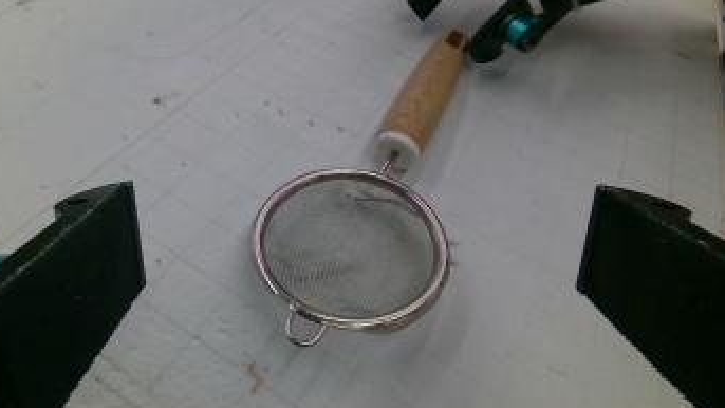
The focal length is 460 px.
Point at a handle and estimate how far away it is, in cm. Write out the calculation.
Location: (425, 94)
Endpoints: (405, 87), (445, 107)
Span in pixels = sqrt((445 - 405)^2 + (107 - 87)^2) = 45 px
Actual span ≈ 2.1 cm
Depth = focal length * actual span / span in pixels = 460 * 2.1 / 45 = 21.5 cm
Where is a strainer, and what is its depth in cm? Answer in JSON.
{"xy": [349, 246], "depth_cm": 18.0}
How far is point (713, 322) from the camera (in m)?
0.062
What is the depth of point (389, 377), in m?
0.148
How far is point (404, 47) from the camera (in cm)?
28.1
